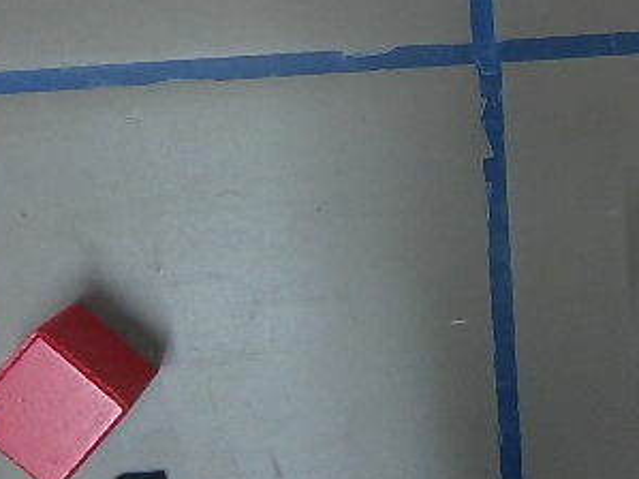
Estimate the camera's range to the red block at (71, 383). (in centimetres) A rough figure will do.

about 39 centimetres

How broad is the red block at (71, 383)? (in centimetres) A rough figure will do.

about 6 centimetres

